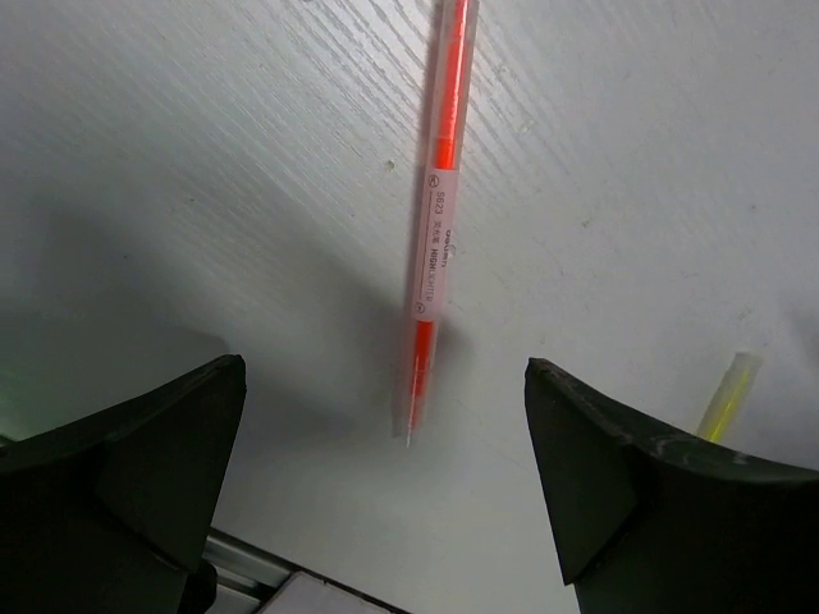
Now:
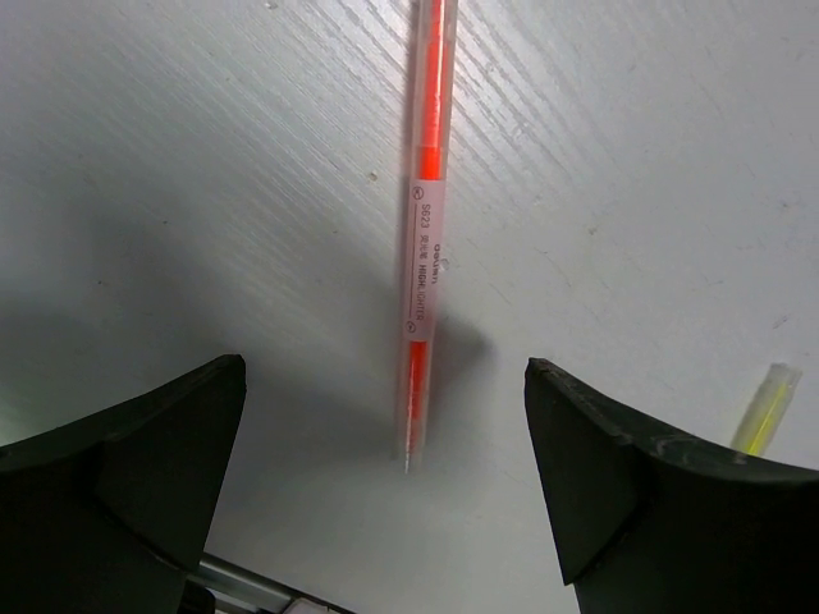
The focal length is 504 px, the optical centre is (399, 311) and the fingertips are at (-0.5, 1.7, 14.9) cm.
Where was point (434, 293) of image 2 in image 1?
[443, 276]
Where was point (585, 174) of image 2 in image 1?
[581, 170]
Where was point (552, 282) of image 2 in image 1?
[547, 270]
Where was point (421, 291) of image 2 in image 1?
[432, 273]
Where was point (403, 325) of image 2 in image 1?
[412, 306]
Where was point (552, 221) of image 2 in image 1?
[550, 213]
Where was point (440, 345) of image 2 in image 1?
[443, 327]
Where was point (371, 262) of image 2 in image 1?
[385, 246]
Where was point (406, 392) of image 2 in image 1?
[411, 370]
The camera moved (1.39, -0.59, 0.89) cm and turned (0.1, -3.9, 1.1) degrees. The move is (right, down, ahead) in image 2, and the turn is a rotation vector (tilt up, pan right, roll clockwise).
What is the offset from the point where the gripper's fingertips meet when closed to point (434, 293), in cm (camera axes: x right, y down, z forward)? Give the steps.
Same point in image 1: (443, 276)
Lens distortion: small
With the camera's turn undone = (443, 276) rotated by (-0.1, 3.9, -1.1) degrees = (477, 275)
Disparity in x = 477 - 434 = 43 px
Pixels from centre = 477 - 399 = 78 px
Depth = (focal length * move right - pixels from centre * move ahead) / disparity = (504 * 1.39 - 78 * 0.89) / 43 = (700.56 - 69.42) / 43 = 631.14 / 43 = 14.7 cm
Right of the camera = (x - centre x) * depth / focal length = (434 - 399) * 14.7 / 504 = 1.0 cm
Down from the camera = (y - centre y) * depth / focal length = (293 - 311) * 14.7 / 504 = -0.5 cm
From the fingertips = (right, down, depth) - fingertips = (1.0, -0.5, 14.7) - (-0.5, 1.7, 14.9) = (1.5, -2.2, -0.2) cm
If I closed now, would that point be between the fingertips? no
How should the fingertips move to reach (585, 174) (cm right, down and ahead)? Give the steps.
Same point in image 1: (581, 170)
Lens distortion: small
With the camera's turn undone = (581, 170) rotated by (-0.1, 3.9, -1.1) degrees = (618, 163)
Disparity in x = 618 - 585 = 33 px
Pixels from centre = 618 - 399 = 219 px
Depth = (focal length * move right - pixels from centre * move ahead) / disparity = (504 * 1.39 - 219 * 0.89) / 33 = (700.56 - 194.91) / 33 = 505.65 / 33 = 15.3 cm
Right of the camera = (x - centre x) * depth / focal length = (585 - 399) * 15.3 / 504 = 5.6 cm
Down from the camera = (y - centre y) * depth / focal length = (174 - 311) * 15.3 / 504 = -4.2 cm
From the fingertips = (right, down, depth) - fingertips = (5.6, -4.2, 15.3) - (-0.5, 1.7, 14.9) = (6.1, -5.9, 0.4) cm
If I closed now, would that point be between the fingertips? no
